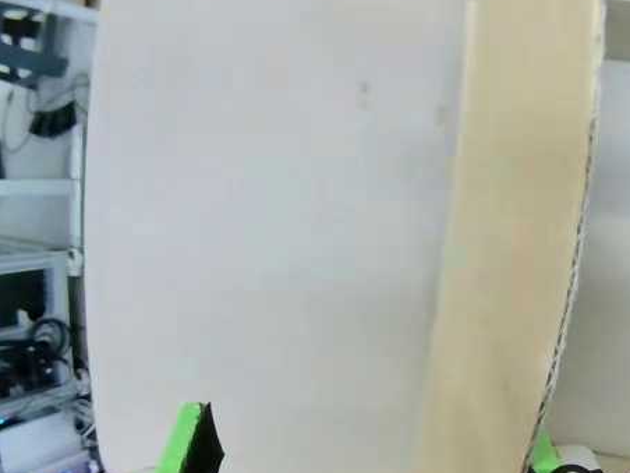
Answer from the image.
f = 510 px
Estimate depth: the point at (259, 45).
Roughly 38.1cm.
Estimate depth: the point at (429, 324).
Roughly 33.1cm.
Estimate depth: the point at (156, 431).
Roughly 47.7cm.
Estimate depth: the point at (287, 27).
Roughly 36.7cm.
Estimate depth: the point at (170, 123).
Roughly 43.3cm.
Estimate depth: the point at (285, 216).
Roughly 38.1cm.
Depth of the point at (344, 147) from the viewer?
Roughly 35.2cm.
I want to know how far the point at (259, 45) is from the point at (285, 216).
Roughly 13.8cm.
